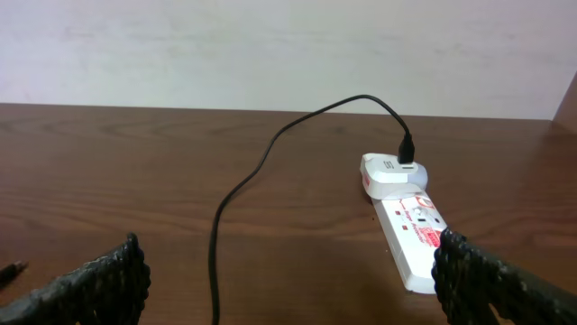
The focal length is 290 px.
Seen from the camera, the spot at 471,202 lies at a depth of 38.0 cm.
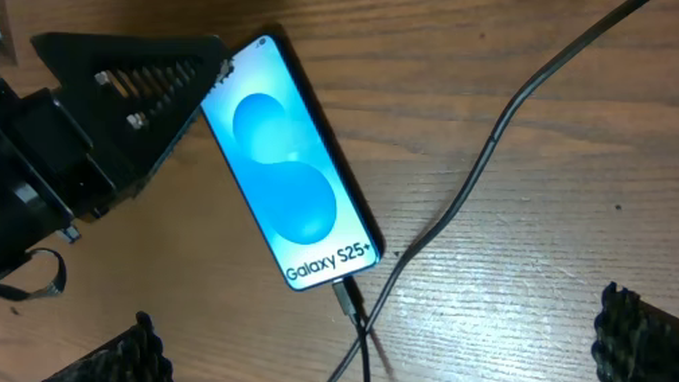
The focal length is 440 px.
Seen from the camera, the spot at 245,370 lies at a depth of 35.2 cm.
